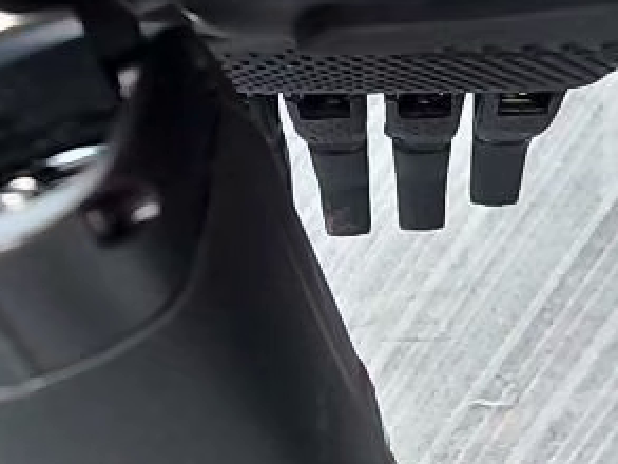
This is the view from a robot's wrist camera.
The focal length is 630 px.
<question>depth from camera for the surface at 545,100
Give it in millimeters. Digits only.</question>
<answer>137</answer>
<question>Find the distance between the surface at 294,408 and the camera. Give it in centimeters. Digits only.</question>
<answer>6.7</answer>
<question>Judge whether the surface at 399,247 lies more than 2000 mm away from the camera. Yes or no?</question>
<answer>No</answer>
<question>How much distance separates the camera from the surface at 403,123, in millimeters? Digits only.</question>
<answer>149</answer>
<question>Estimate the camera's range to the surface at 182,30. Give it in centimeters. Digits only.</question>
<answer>6.3</answer>
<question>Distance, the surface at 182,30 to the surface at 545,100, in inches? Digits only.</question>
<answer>3.9</answer>
